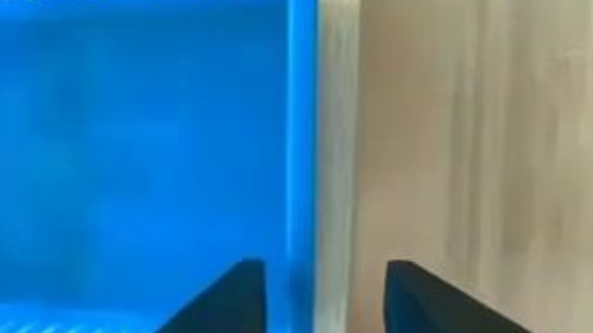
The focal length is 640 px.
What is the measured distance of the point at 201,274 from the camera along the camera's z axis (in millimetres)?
191

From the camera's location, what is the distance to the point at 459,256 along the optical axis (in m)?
0.204

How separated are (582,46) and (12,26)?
6.88 inches

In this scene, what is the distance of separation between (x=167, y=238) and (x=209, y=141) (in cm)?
3.2

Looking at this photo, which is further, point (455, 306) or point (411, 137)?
point (411, 137)

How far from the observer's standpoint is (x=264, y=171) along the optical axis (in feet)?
0.615

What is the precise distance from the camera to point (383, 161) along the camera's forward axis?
208mm

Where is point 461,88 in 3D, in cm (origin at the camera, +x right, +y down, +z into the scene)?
(5.1, -2.4, 20.1)

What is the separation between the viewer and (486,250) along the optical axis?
0.663 ft

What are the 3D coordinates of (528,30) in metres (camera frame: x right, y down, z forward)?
(0.070, -0.041, 0.196)

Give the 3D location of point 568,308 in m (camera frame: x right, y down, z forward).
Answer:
(0.083, 0.043, 0.197)

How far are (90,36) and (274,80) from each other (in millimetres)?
60

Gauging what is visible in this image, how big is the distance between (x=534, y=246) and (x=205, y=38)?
118 mm

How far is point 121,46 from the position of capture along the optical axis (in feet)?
0.636

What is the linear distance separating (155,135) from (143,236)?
31 mm

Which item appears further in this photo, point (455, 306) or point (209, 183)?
point (209, 183)

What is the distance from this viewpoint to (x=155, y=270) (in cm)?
19.3

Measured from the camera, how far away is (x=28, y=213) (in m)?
0.202

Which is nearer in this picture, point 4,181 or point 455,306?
point 455,306

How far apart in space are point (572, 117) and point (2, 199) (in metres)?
0.179

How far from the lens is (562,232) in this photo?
0.197m
